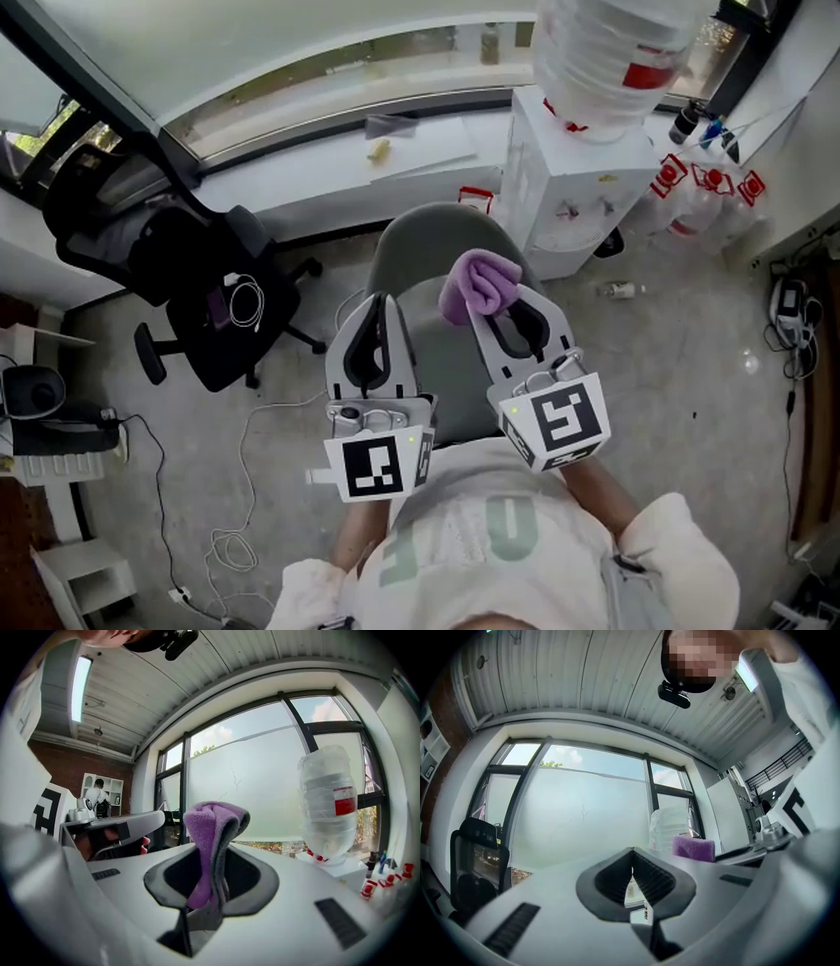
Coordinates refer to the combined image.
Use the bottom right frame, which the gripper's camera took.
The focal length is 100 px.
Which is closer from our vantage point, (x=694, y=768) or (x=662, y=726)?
(x=662, y=726)

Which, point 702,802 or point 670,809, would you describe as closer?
point 670,809

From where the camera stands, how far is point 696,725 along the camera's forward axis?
135.2 centimetres

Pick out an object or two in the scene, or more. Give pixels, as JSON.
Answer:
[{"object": "cloth", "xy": [695, 848]}]

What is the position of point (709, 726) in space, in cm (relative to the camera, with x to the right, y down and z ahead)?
(147.5, -134.7, 131.2)

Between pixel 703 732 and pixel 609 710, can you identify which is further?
pixel 703 732

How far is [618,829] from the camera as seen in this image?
1.060 m

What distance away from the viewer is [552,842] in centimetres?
78.8

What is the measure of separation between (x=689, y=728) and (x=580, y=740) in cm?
190.7

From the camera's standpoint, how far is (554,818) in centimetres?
89.0

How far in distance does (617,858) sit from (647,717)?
1881mm

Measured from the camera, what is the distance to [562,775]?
110.7cm

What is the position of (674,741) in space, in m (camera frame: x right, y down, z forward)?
(0.771, -1.006, 1.509)

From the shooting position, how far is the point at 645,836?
3.674 ft

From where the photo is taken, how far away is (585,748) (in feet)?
4.612

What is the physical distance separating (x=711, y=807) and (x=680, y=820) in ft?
3.902

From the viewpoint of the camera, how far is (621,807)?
46.56 inches

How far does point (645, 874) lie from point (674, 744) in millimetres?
1964
